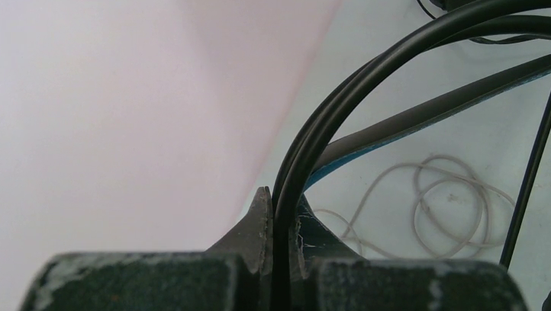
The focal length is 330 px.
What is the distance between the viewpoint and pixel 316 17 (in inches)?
29.34

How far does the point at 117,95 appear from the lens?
58.8 cm

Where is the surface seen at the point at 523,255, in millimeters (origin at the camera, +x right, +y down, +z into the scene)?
(259, 105, 329)

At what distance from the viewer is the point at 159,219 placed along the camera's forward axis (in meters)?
0.683

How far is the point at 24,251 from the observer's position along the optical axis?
57.8 centimetres

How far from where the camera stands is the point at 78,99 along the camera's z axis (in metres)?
0.560

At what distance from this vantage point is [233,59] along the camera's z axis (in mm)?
676

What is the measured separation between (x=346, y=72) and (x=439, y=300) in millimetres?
666

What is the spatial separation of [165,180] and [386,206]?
1.415ft

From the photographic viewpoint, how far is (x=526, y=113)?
14.77 inches

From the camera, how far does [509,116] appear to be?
0.388 meters

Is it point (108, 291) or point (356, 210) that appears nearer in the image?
point (108, 291)

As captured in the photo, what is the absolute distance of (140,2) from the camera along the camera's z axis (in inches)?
22.44

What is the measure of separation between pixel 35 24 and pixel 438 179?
0.634 metres

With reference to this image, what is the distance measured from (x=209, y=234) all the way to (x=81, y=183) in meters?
0.273

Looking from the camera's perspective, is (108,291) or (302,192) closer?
(108,291)

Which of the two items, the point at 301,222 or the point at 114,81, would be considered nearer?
the point at 301,222

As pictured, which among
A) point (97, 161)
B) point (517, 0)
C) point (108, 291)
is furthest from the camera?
point (97, 161)

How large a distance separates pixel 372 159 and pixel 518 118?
0.679 feet

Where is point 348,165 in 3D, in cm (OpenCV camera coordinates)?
(12.7, 1.6, 56.4)

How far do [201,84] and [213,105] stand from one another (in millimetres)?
49

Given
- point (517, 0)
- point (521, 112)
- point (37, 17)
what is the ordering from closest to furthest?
point (517, 0)
point (521, 112)
point (37, 17)

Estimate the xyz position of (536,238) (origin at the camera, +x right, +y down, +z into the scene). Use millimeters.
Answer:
(270, 86, 325)
